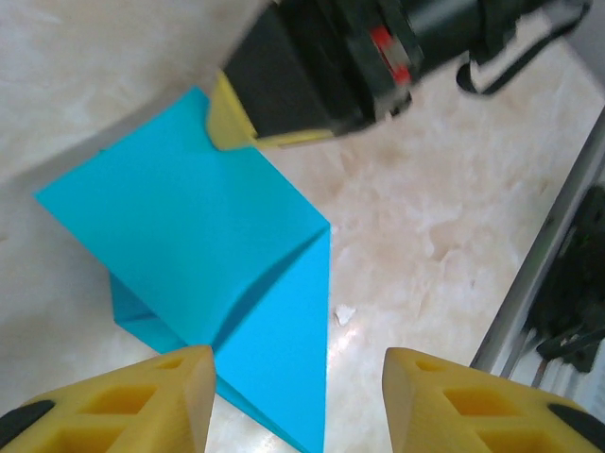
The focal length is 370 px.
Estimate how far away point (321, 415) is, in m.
0.20
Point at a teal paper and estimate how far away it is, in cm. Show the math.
Location: (213, 249)
Endpoints: (104, 151), (325, 379)
Size in the image = sqrt((325 - 104)^2 + (379 - 151)^2) = 318 px
Physical size ≈ 15.8 cm
Distance from the camera = focal length * physical size / size in the image = 370 * 15.8 / 318 = 18.4 cm
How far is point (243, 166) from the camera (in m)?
0.20
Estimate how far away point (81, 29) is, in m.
0.23
